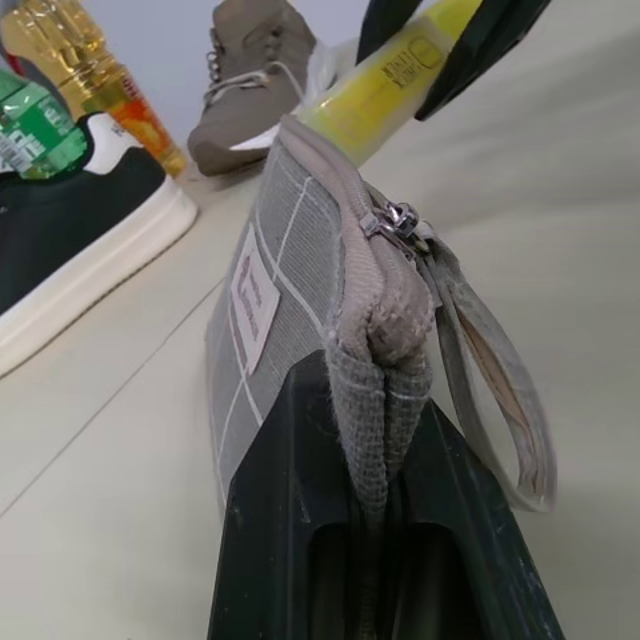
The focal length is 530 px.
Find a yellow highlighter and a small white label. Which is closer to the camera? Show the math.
Yellow highlighter: at (379, 96), depth ~ 17.8 cm
Small white label: at (255, 294), depth ~ 15.0 cm
Depths: 15.0 < 17.8
Closer to the camera: small white label
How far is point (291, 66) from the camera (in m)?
0.485
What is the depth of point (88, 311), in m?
0.397
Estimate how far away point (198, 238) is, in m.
0.411
